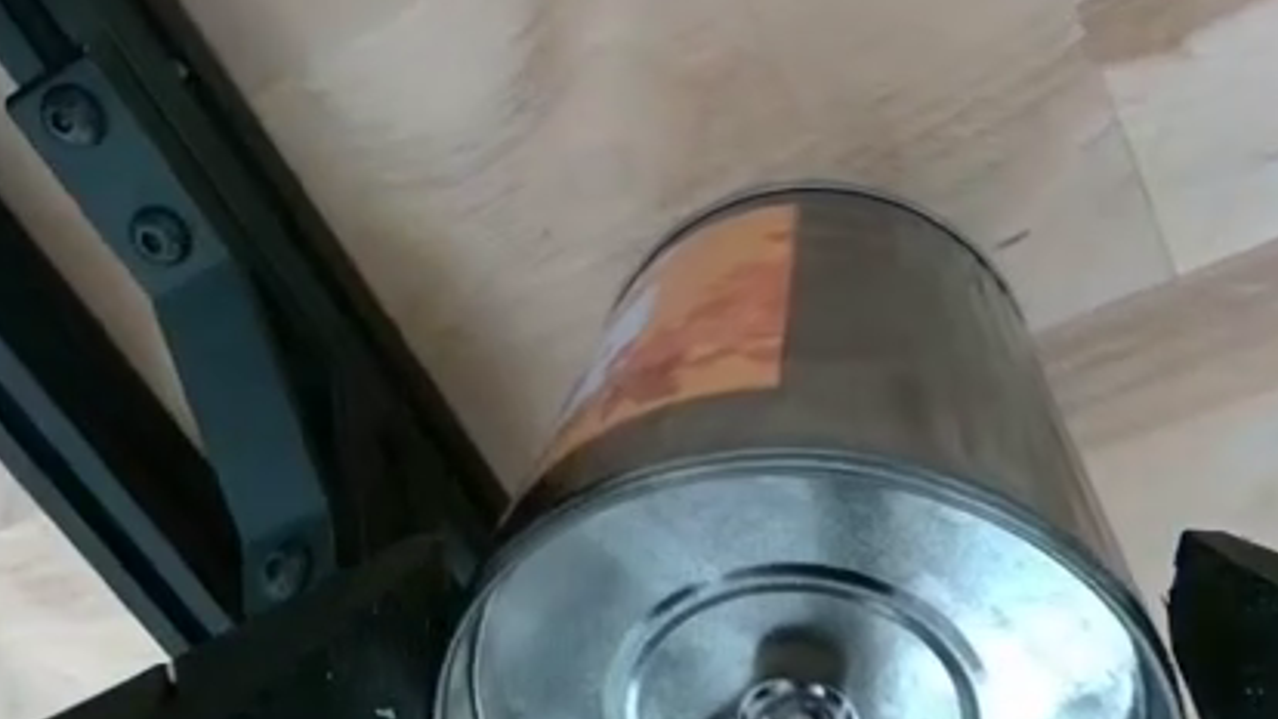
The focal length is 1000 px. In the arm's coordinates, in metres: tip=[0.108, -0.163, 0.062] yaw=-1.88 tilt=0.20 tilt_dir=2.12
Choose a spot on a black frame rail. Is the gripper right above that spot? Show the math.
Black frame rail: at (174, 353)
Where the gripper would land: (797, 565)
Offset right in the image ≈ -0.098 m
Offset up in the image ≈ 0.002 m
Image right, in the arm's axes = (cos(yaw), sin(yaw)) = (cos(-1.88), sin(-1.88)) = (-0.304, -0.953)
Image up, in the arm's axes = (-sin(yaw), cos(yaw)) = (0.953, -0.304)
Move = offset right * image right + offset up * image up = -0.098 * (-0.304, -0.953) + 0.002 * (0.953, -0.304) = (0.032, 0.093) m
New position = tip + move = (0.108, -0.163) + (0.032, 0.093) = (0.140, -0.070) m
Length of the move = sqrt(0.032^2 + 0.093^2) = 0.098 m
Lined up (within 0.02 m)? 0.098 >= 0.02, so no
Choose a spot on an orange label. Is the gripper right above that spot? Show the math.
Orange label: at (711, 313)
Where the gripper would land: (797, 565)
Offset right in the image ≈ -0.013 m
Offset up in the image ≈ 0.019 m
Image right, in the arm's axes = (cos(yaw), sin(yaw)) = (cos(-1.88), sin(-1.88)) = (-0.304, -0.953)
Image up, in the arm's axes = (-sin(yaw), cos(yaw)) = (0.953, -0.304)
Move = offset right * image right + offset up * image up = -0.013 * (-0.304, -0.953) + 0.019 * (0.953, -0.304) = (0.022, 0.007) m
New position = tip + move = (0.108, -0.163) + (0.022, 0.007) = (0.130, -0.156) m
Length of the move = sqrt(0.022^2 + 0.007^2) = 0.023 m
Lined up (within 0.02 m)? 0.023 >= 0.02, so no
